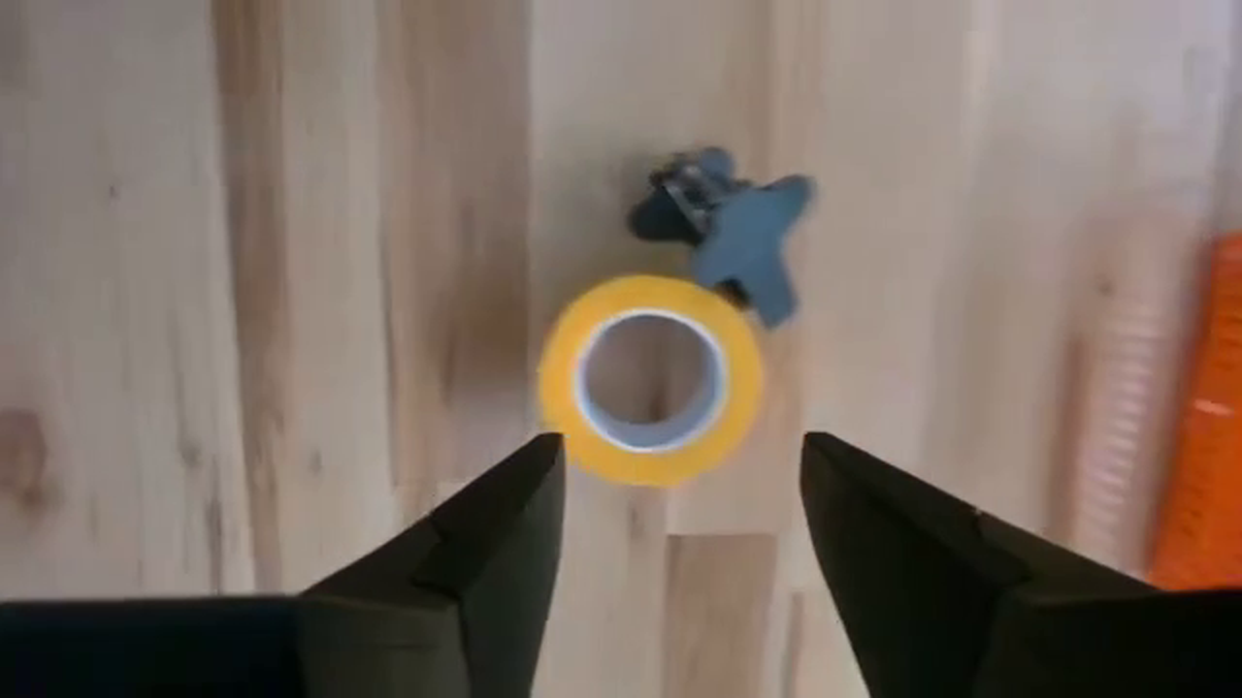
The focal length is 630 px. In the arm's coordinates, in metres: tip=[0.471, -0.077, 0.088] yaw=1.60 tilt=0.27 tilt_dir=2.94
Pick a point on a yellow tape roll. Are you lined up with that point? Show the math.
Yellow tape roll: at (653, 458)
Spot straight below the gripper: (651, 380)
Offset right in the image ≈ -0.002 m
Offset up in the image ≈ -0.019 m
Image right, in the arm's axes = (cos(yaw), sin(yaw)) = (cos(1.60), sin(1.60)) = (-0.029, 1.000)
Image up, in the arm's axes = (-sin(yaw), cos(yaw)) = (-1.000, -0.029)
Move = offset right * image right + offset up * image up = -0.002 * (-0.029, 1.000) + (-0.019) * (-1.000, -0.029) = (0.019, -0.001) m
Goal = tip + move = (0.471, -0.077) + (0.019, -0.001) = (0.490, -0.078) m
Length of the move = sqrt(0.019^2 + (-0.001)^2) = 0.019 m
Lined up (within 0.02 m)? 0.019 < 0.02, so yes
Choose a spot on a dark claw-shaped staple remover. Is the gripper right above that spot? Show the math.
Dark claw-shaped staple remover: at (736, 237)
Spot straight below the gripper: (651, 380)
Offset right in the image ≈ 0.017 m
Offset up in the image ≈ 0.042 m
Image right, in the arm's axes = (cos(yaw), sin(yaw)) = (cos(1.60), sin(1.60)) = (-0.029, 1.000)
Image up, in the arm's axes = (-sin(yaw), cos(yaw)) = (-1.000, -0.029)
Move = offset right * image right + offset up * image up = 0.017 * (-0.029, 1.000) + 0.042 * (-1.000, -0.029) = (-0.042, 0.016) m
Goal = tip + move = (0.471, -0.077) + (-0.042, 0.016) = (0.429, -0.061) m
Length of the move = sqrt((-0.042)^2 + 0.016^2) = 0.045 m
Lined up (within 0.02 m)? 0.045 >= 0.02, so no
